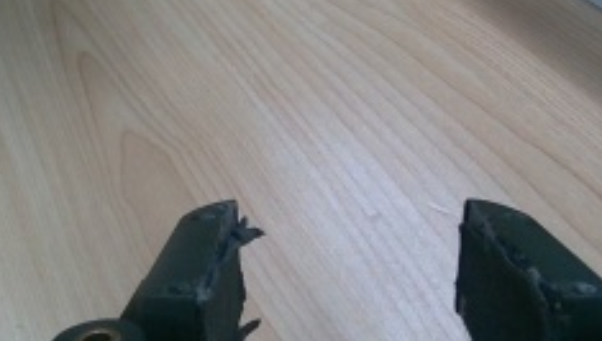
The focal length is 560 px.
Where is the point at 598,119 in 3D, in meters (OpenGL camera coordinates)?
(0.109, 0.019, -0.205)

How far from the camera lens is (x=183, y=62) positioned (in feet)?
0.83

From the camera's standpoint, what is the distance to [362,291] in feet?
0.59

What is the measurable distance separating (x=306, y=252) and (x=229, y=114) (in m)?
0.07

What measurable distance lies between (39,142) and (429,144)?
16.1 centimetres

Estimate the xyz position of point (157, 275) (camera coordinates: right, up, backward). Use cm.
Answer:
(-2.0, -1.5, -7.8)

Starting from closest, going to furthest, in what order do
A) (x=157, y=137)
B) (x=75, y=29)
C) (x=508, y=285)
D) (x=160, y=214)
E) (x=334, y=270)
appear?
(x=508, y=285) < (x=334, y=270) < (x=160, y=214) < (x=157, y=137) < (x=75, y=29)

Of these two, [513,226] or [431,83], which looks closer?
[513,226]

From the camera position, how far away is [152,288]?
0.245 ft

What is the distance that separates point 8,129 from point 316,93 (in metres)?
0.13

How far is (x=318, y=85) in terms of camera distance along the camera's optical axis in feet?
0.76

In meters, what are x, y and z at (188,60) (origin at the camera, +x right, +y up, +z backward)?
(-0.050, 0.049, -0.253)

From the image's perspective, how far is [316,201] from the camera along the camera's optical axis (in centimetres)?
20.1

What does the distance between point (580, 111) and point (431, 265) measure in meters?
0.09

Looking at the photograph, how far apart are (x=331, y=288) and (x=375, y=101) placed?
82mm

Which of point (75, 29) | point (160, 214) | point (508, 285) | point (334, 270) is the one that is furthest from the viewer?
point (75, 29)

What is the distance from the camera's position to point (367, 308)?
17.5 centimetres

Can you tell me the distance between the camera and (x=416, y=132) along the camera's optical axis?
0.21 metres

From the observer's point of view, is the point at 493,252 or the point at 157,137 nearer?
the point at 493,252

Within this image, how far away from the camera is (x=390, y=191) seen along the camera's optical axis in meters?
0.20

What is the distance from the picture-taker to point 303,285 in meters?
0.18

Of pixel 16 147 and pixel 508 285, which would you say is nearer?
pixel 508 285

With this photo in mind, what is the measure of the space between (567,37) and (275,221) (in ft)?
0.47
